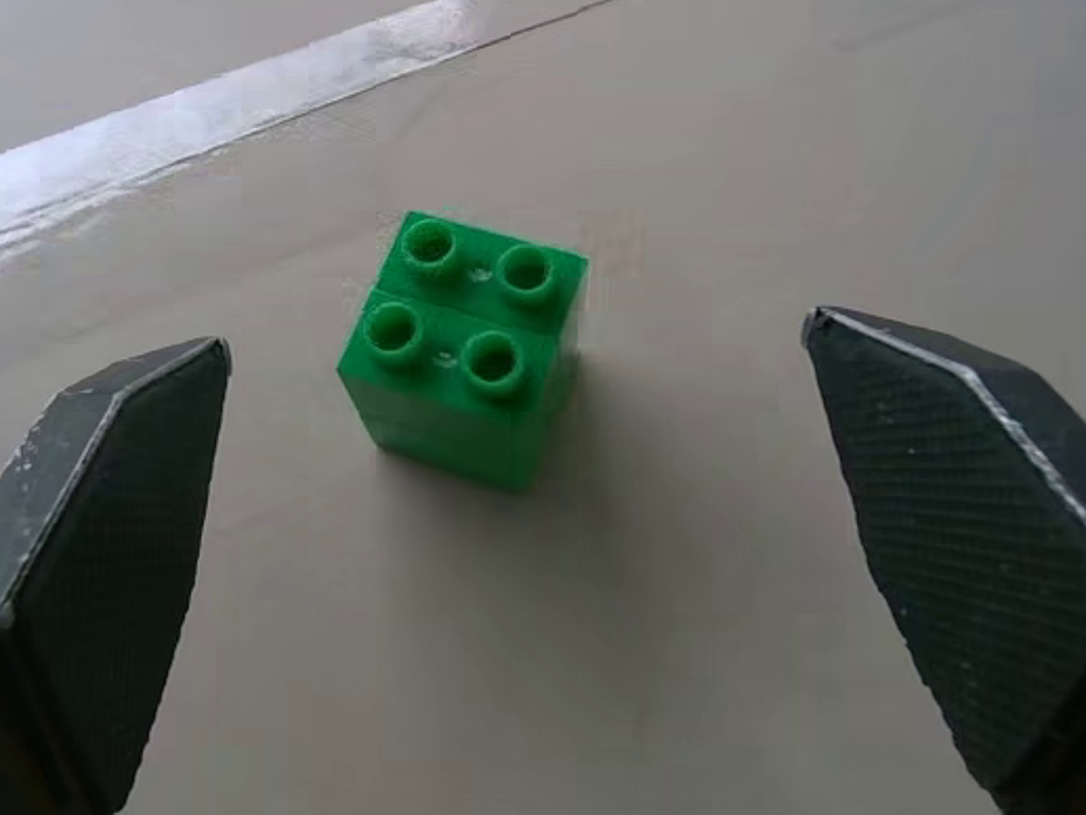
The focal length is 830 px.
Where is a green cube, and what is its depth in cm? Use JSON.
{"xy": [454, 372], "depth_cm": 12.3}
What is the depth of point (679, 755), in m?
0.122
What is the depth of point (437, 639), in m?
0.136
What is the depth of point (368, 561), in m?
0.142
